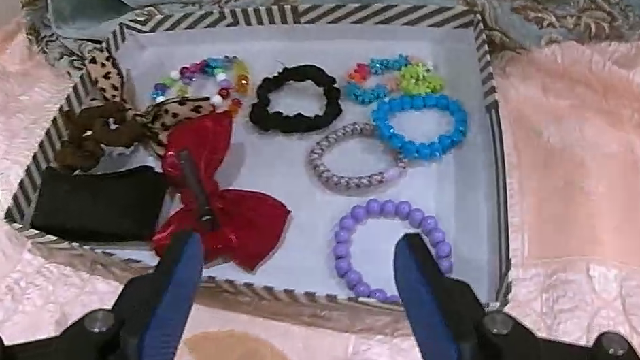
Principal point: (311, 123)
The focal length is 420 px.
Write the position of the red bow relative to the camera as x, y, z, in centimeters, using the axes x right, y down, z forward. -> (-2.8, 5.5, 24.2)
The camera defines the axes x right, y down, z forward. What's the position of the black scrunchie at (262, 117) relative to it in centimeters? -> (-2.3, -1.1, 30.1)
